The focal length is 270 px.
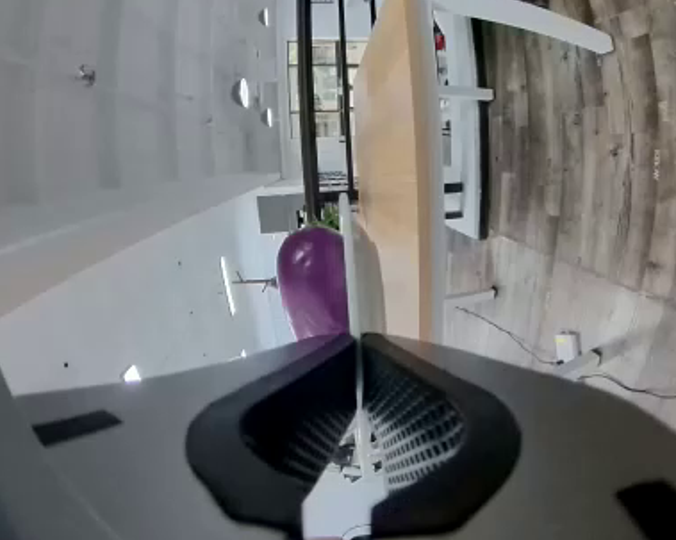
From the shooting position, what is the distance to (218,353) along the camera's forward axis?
20.141 feet

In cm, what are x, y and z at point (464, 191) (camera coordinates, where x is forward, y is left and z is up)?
(149.5, -77.8, 45.7)

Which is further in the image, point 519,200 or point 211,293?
point 211,293

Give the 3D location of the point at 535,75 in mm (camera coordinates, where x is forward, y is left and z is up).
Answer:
(760, -835, 770)

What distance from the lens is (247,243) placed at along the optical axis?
19.645 ft

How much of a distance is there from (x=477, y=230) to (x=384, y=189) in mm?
1021

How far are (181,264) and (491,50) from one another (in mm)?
5383

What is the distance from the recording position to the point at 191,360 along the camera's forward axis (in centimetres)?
487.2

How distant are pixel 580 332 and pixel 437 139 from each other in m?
1.027

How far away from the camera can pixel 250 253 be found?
19.964ft

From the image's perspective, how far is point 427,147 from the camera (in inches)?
17.48

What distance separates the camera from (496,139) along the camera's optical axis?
3.805 ft

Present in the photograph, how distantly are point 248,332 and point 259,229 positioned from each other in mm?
2666

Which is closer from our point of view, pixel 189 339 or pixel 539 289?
pixel 539 289

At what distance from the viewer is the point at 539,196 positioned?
96.7 cm

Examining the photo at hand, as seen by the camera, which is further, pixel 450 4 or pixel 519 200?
pixel 519 200

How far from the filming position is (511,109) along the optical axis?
0.983 metres

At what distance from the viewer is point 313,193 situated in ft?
4.179

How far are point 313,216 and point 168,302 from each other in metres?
4.098

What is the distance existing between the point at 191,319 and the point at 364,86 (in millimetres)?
5411

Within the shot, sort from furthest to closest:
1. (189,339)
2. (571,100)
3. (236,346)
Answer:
(236,346)
(189,339)
(571,100)

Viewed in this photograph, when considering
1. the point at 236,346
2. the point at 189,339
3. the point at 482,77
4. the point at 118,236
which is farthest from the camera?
the point at 236,346

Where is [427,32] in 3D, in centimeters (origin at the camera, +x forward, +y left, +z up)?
(36.8, -16.8, 44.3)
